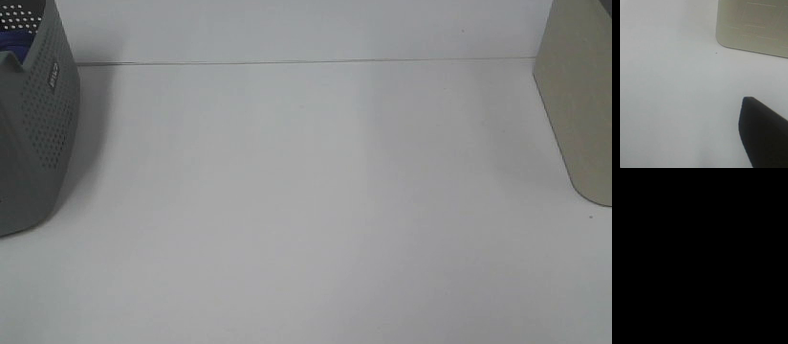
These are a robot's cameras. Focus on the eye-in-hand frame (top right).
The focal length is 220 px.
Checking: how far is the cream bin @ [765, 11] from my camera right now? Answer: 36.2 cm.
To point the jaws dead-on at the cream bin @ [765, 11], how much should they move horizontally and vertically in the gripper's own frame? Answer: Right: 15.6 cm; up: 1.2 cm.
